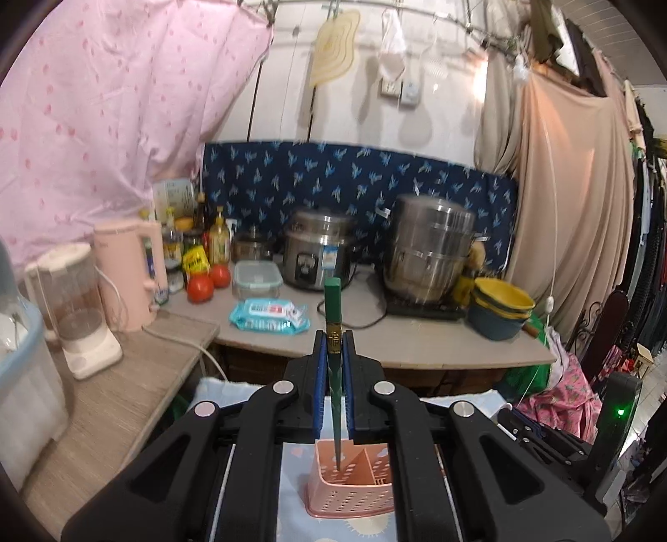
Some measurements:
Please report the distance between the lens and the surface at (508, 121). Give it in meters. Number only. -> 0.828
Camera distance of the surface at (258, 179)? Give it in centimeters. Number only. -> 101.5
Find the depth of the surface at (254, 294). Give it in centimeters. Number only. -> 70.8
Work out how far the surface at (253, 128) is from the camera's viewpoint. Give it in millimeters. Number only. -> 1019
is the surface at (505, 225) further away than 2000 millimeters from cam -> No.
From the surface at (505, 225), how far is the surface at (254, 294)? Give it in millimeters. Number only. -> 1053
